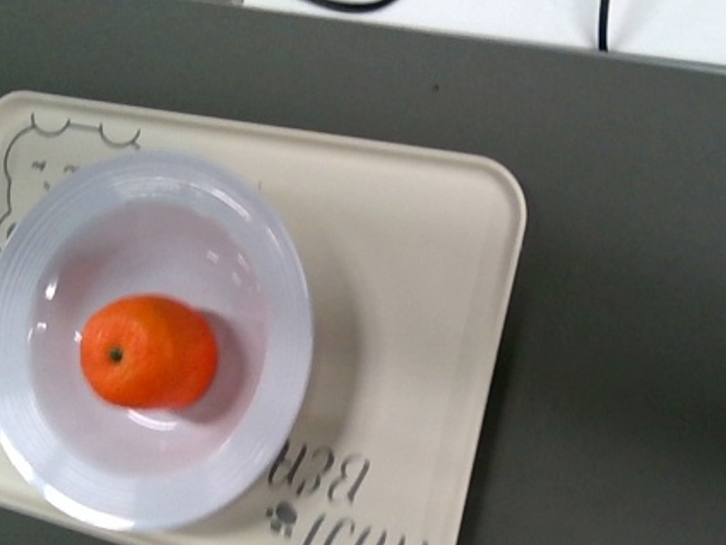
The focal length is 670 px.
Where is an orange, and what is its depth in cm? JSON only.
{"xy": [149, 353], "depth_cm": 35.8}
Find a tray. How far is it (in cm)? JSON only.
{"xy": [408, 233], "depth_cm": 39.1}
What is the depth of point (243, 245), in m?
0.397
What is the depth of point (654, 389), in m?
0.360
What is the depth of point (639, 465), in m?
0.359
